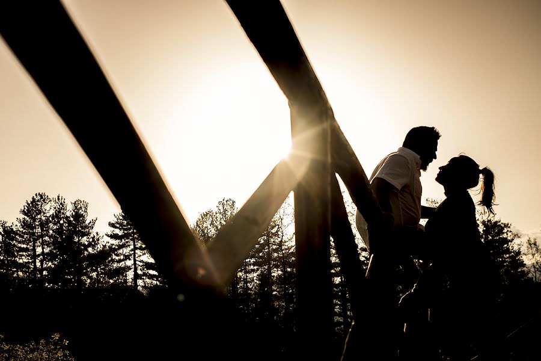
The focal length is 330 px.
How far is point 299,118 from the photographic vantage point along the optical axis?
4.35 ft

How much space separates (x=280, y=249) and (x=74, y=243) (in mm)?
26000

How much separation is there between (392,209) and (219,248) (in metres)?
2.28

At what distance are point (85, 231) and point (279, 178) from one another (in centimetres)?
4767

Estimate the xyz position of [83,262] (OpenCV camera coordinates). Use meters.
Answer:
(-23.17, 10.16, 40.84)

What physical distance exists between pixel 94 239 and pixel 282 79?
47098mm

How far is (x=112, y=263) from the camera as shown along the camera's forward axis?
43562mm

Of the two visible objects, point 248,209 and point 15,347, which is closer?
point 248,209

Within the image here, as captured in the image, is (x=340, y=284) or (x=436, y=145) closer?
(x=436, y=145)

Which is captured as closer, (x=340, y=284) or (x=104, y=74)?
(x=104, y=74)

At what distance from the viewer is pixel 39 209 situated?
144 feet

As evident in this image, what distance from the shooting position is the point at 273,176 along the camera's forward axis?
123 centimetres

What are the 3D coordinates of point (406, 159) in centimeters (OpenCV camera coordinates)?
(122, -19, 296)

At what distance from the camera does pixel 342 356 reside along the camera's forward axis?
1.67 metres

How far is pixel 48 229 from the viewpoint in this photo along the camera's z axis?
44.1 meters

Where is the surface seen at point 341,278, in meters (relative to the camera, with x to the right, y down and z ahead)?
(8.17, 11.20, 37.84)

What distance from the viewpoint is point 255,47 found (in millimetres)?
1109

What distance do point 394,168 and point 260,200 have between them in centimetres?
208

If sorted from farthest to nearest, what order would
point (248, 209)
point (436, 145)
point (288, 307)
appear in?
point (288, 307), point (436, 145), point (248, 209)

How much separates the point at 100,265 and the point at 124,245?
12.1 feet

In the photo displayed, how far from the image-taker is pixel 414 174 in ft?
9.89

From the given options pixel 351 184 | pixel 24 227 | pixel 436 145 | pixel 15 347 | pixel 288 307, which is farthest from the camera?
pixel 24 227

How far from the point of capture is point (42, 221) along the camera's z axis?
4431 centimetres
